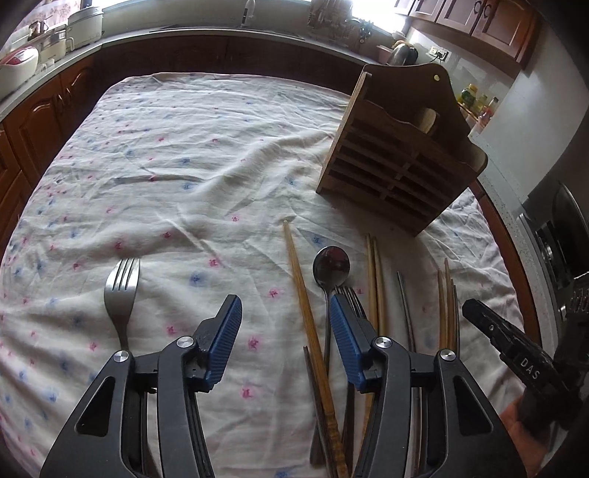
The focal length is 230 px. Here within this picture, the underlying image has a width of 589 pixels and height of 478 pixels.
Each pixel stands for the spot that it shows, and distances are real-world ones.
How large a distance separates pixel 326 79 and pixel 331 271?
46.06 inches

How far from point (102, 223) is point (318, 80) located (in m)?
1.193

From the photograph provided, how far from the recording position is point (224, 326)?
0.086 m

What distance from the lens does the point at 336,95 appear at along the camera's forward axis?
0.415m

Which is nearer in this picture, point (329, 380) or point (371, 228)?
point (329, 380)

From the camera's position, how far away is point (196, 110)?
0.917 feet

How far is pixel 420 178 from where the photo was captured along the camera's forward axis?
198 millimetres

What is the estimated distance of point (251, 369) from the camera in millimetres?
134

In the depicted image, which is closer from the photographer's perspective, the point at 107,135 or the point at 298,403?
the point at 298,403

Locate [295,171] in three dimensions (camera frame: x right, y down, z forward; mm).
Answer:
(2, -77, 254)

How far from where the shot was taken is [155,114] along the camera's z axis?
25.6cm

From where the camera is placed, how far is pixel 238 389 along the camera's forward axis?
12.4cm

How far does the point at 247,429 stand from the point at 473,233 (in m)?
0.430

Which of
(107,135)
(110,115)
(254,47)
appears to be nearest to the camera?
(107,135)

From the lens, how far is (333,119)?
1.206 ft

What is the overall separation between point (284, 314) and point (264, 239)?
6.5cm

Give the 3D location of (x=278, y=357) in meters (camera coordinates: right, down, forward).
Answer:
(-0.010, 0.083, 0.145)

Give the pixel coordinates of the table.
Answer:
(184, 165)
